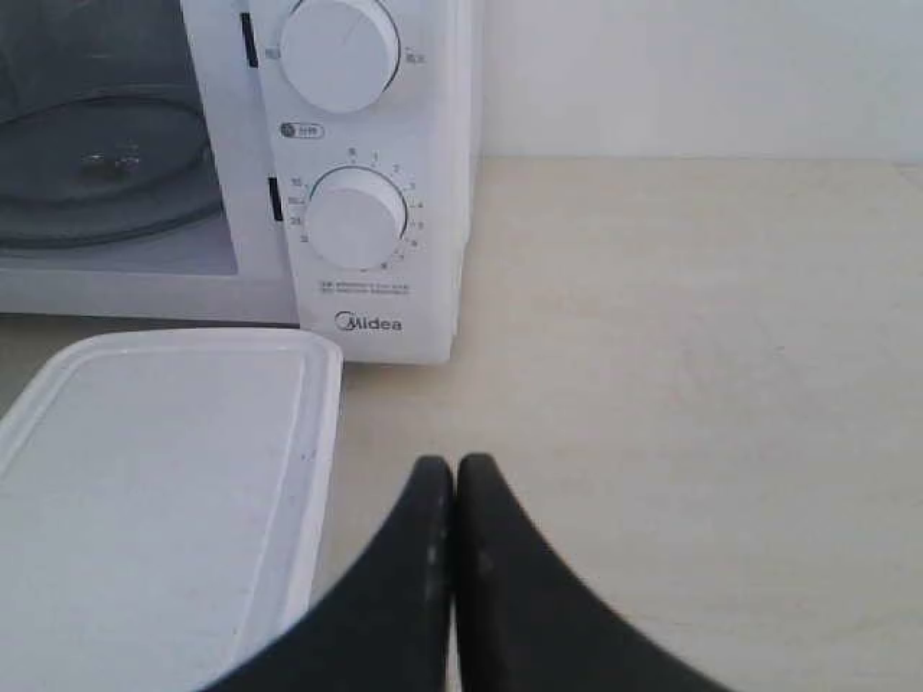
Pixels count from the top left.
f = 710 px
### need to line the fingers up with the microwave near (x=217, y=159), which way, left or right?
left

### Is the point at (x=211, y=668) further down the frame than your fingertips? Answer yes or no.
yes

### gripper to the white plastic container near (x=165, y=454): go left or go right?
left

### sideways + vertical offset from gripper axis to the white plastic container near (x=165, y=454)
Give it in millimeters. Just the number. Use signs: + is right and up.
(-115, -79)

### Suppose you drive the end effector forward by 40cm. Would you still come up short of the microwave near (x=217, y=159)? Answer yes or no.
no

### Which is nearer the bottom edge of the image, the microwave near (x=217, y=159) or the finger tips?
the finger tips

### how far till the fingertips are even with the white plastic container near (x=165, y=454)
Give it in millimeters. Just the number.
147

